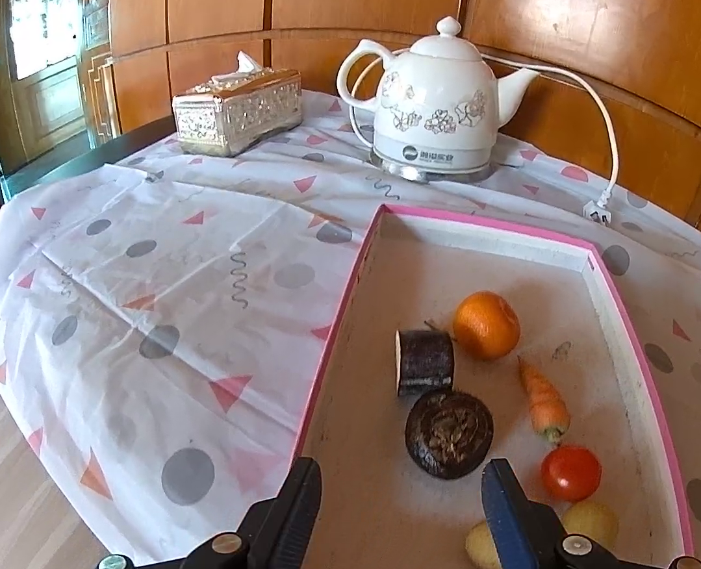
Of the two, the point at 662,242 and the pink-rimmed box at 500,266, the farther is the point at 662,242.
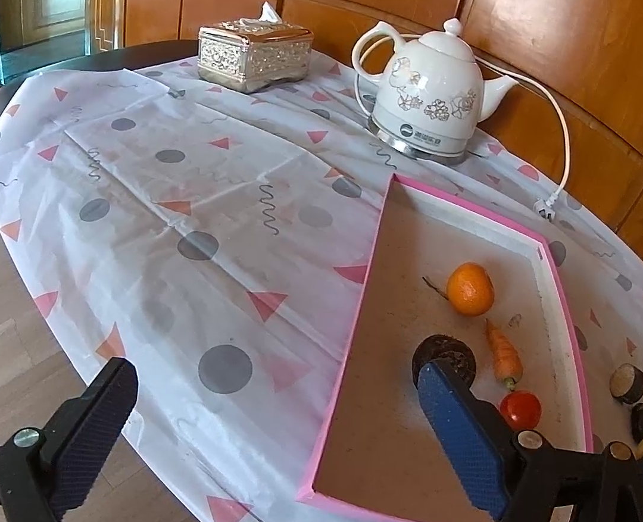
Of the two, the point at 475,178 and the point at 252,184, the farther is the point at 475,178.
